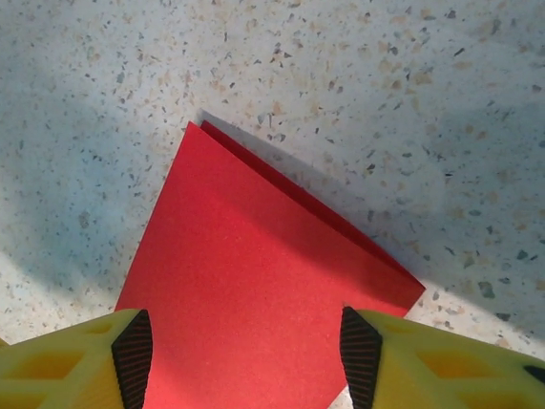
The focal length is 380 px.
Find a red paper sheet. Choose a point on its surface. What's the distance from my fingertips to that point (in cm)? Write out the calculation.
Where the fingertips would meet: at (246, 328), depth ≈ 9.3 cm
Red paper sheet: at (242, 276), depth ≈ 13.6 cm
Forward = object depth - fingertip depth = 13.6 - 9.3 = 4.3 cm
Right of the fingertips ≈ -0.1 cm
Down from the fingertips ≈ -0.3 cm
Distance = √(forward² + right² + down²) = √(4.3² + (-0.1)² + (-0.3)²) = 4.3 cm
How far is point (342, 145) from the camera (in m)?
0.116
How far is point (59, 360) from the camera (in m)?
0.071
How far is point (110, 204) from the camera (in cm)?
17.4
